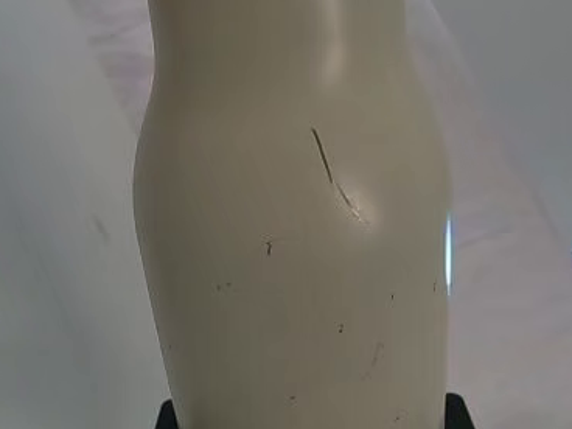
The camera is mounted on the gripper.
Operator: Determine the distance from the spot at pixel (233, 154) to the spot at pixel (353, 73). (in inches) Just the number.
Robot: 1
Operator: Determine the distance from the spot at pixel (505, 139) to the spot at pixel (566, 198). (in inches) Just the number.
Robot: 9
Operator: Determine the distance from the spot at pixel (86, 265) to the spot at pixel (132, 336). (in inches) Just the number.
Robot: 2
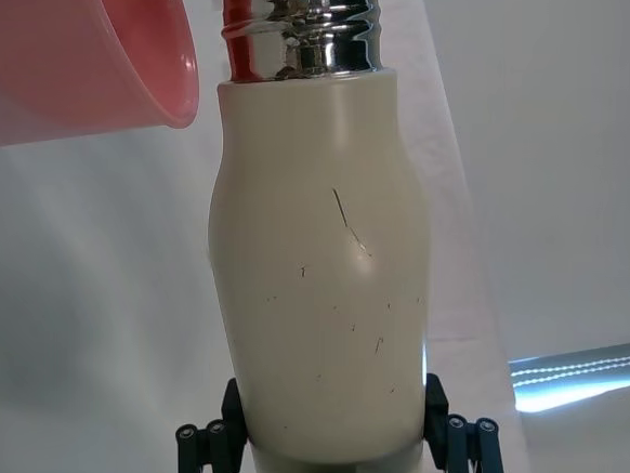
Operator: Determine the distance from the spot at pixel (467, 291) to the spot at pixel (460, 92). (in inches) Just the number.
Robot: 13
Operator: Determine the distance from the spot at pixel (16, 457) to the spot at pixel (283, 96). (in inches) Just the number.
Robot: 6
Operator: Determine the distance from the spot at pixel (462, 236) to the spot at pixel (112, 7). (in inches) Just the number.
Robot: 20
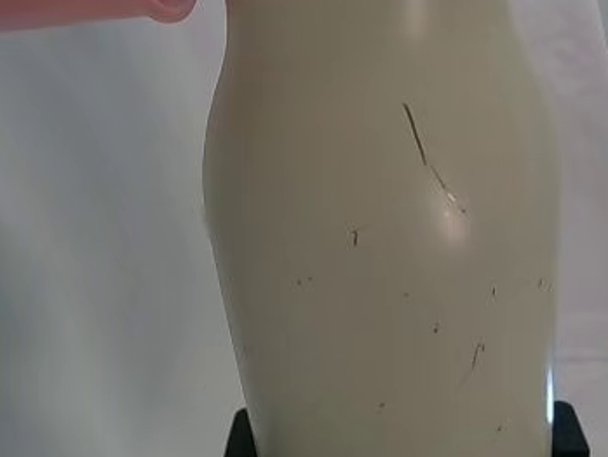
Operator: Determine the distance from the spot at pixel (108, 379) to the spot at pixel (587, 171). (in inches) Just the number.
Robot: 17
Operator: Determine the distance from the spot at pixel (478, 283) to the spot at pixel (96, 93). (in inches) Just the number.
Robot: 8
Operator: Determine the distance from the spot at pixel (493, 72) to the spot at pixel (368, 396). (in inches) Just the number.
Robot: 2
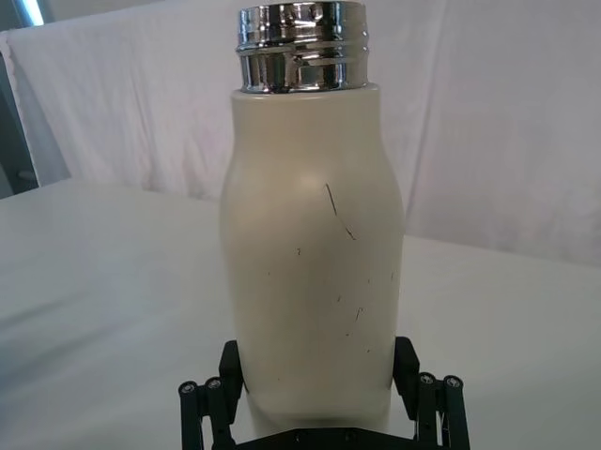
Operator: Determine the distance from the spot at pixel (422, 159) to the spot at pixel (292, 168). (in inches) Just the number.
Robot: 15
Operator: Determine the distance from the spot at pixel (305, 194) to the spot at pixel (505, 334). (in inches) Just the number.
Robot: 10
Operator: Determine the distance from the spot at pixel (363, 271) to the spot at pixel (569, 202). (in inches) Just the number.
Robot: 15
